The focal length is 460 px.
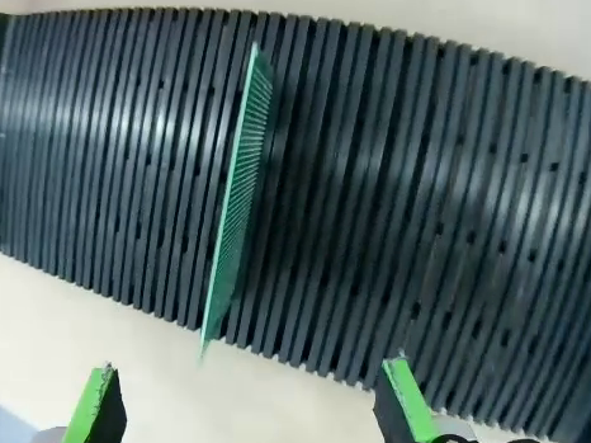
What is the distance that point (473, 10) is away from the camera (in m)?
0.211

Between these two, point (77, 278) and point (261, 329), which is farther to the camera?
point (77, 278)

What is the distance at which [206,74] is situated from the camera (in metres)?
0.231

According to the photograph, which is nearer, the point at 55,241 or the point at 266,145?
the point at 266,145

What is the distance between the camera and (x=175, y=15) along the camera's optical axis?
0.236 meters

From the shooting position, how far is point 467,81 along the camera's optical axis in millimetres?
198

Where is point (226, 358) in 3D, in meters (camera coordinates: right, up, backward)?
(-0.041, -0.083, -0.267)

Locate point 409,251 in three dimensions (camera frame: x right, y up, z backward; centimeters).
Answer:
(5.4, -1.4, -21.2)

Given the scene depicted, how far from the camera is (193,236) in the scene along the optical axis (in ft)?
0.795

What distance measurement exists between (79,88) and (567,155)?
0.270 m

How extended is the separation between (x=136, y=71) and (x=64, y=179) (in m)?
0.084

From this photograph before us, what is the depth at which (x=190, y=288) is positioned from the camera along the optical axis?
24.9 cm

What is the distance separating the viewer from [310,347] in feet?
0.779

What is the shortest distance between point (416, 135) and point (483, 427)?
0.551 feet

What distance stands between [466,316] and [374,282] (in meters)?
0.048

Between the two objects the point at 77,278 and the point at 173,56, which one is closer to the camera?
the point at 173,56

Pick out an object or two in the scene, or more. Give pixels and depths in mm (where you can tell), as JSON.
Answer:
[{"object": "rack", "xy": [458, 226], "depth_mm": 206}, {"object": "PCB", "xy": [236, 199]}]

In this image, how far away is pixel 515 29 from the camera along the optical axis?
206mm
